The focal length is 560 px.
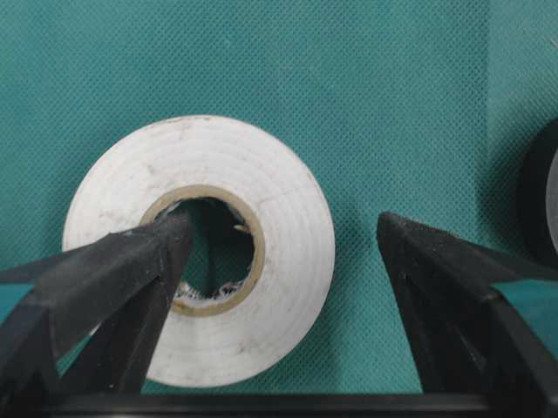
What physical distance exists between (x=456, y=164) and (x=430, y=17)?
43 millimetres

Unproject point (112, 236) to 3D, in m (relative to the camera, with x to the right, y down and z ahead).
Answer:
(-0.037, 0.007, 0.131)

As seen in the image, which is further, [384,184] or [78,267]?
[384,184]

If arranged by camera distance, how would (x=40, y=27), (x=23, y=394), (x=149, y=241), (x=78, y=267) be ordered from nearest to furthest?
1. (x=23, y=394)
2. (x=78, y=267)
3. (x=149, y=241)
4. (x=40, y=27)

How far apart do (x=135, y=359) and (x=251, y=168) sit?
0.055m

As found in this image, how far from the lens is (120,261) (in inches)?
4.51

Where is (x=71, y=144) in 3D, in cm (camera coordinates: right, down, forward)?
(-5.8, -1.8, 16.1)

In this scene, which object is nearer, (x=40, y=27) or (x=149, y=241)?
(x=149, y=241)

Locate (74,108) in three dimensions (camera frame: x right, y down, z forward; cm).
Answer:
(-5.7, -2.8, 16.0)

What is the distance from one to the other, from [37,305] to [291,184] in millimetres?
74

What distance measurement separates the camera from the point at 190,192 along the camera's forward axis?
0.144m

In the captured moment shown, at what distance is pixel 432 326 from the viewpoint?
133mm

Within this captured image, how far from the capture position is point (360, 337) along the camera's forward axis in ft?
0.551

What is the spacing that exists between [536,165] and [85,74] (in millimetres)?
135

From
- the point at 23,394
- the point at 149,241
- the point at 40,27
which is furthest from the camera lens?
the point at 40,27

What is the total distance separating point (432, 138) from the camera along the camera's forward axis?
6.45 inches

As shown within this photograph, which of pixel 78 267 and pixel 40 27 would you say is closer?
pixel 78 267

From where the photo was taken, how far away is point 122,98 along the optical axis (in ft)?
0.527

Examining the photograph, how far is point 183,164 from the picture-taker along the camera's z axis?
0.144 metres

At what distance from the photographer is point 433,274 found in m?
0.121

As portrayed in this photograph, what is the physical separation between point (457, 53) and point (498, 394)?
105mm

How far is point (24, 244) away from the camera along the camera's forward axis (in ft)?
0.535

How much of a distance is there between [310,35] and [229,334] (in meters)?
0.088
